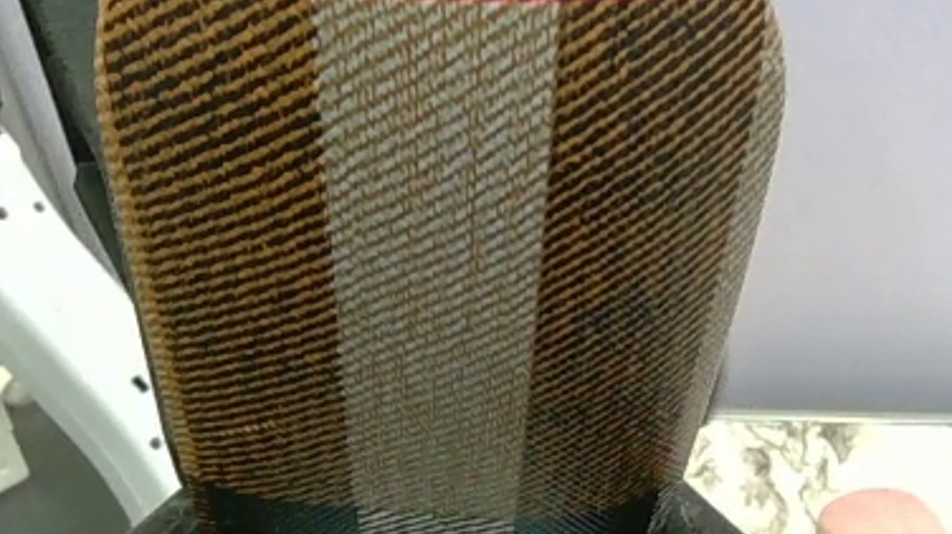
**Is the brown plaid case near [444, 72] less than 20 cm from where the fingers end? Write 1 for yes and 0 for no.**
1

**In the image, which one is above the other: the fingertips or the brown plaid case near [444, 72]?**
the brown plaid case near [444, 72]

